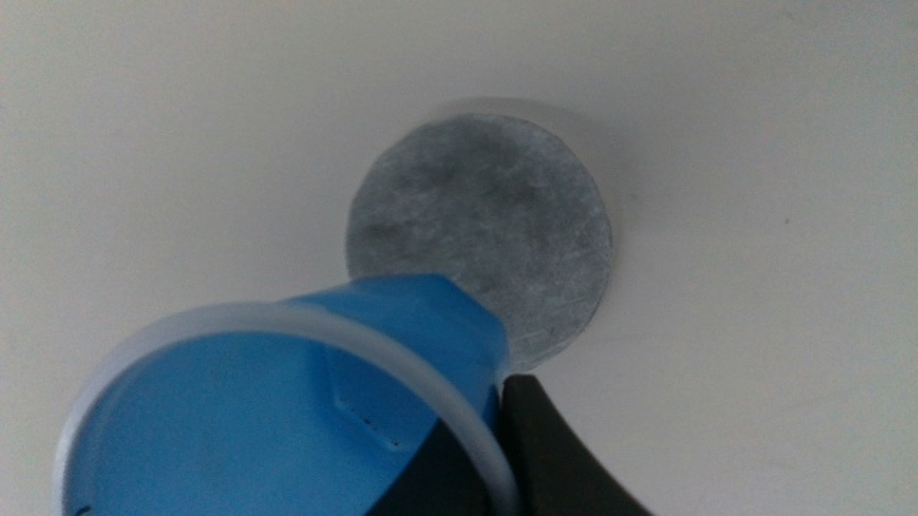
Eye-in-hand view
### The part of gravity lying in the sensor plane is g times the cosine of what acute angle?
83°

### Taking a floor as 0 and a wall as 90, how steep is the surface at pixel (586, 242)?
6°

